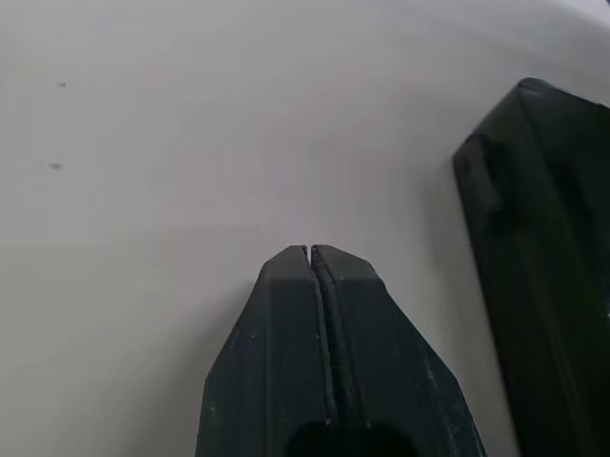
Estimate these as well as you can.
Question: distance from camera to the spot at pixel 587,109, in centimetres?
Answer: About 14.4 centimetres.

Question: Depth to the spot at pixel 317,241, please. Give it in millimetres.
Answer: Close to 115 millimetres.

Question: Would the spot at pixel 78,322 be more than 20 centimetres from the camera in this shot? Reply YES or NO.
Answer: NO

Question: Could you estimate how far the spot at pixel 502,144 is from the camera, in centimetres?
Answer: I'd say 13.8 centimetres.

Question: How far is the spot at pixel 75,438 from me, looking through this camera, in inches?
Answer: 3.0 inches, roughly.

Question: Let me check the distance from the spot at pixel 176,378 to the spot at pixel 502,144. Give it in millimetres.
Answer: Close to 99 millimetres.

